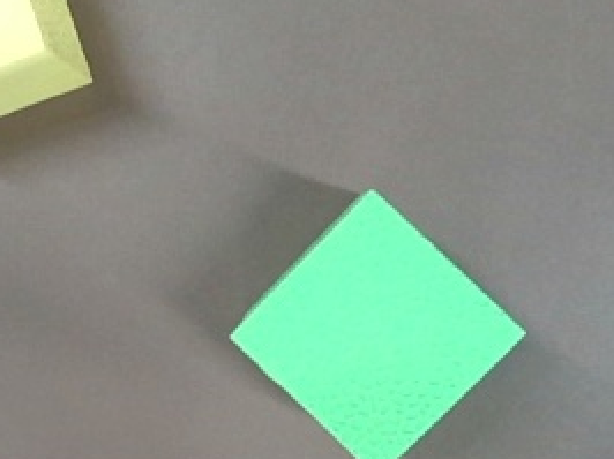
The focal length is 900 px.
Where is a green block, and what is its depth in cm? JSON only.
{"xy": [375, 333], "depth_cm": 25.7}
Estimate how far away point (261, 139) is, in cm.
32.0
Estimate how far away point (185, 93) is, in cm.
32.2
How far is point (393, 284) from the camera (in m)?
0.255
